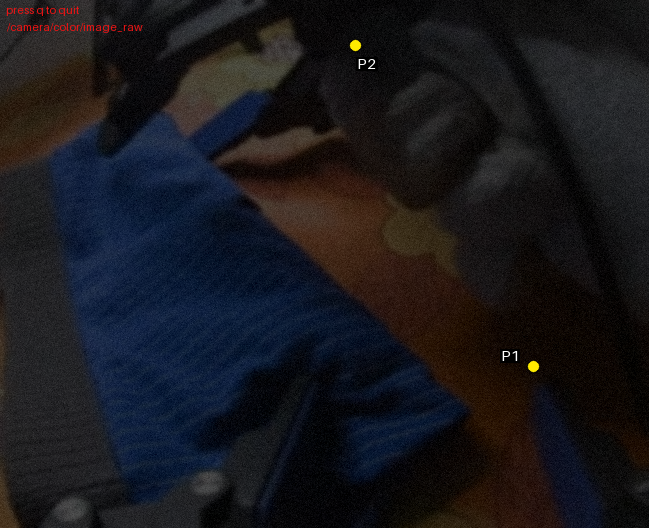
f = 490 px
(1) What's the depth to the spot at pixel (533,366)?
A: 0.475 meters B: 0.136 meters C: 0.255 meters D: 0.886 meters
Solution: B
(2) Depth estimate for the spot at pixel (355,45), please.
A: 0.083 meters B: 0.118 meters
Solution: B
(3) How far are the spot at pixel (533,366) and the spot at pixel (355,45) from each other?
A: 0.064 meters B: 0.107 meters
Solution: B
